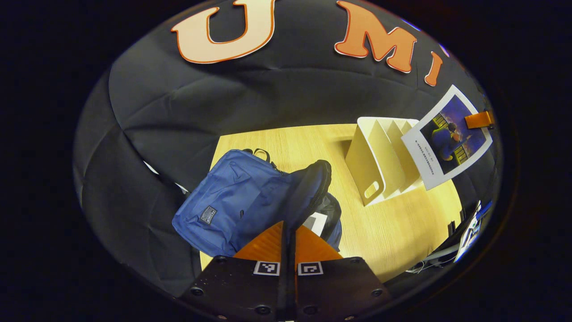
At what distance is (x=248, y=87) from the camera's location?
1.312 feet

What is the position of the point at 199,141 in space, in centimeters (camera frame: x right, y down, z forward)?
(-38.4, -11.8, 56.3)

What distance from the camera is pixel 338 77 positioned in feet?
1.224

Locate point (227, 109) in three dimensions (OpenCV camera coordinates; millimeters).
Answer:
(-214, -231, 474)

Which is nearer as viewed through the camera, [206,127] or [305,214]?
[305,214]

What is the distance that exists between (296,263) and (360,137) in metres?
0.414

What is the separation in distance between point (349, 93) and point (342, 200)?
0.443m

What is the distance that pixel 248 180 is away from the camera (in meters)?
0.352

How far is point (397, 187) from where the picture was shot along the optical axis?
0.332 m

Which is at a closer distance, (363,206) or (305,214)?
(305,214)

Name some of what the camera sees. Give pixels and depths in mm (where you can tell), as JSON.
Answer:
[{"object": "book", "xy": [319, 221]}, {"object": "white bookshelf", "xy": [380, 161]}, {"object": "blue schoolbag", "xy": [237, 201], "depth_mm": 313}, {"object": "desk", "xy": [393, 223], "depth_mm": 338}]

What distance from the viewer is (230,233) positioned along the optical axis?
0.262m

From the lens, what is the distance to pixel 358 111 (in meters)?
0.551

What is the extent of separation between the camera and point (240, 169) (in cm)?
36.7

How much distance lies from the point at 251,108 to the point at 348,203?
509 millimetres

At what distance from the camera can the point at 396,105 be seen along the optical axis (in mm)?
511

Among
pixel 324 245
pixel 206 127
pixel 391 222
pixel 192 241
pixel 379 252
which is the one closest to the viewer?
pixel 324 245

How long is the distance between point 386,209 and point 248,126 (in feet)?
2.160
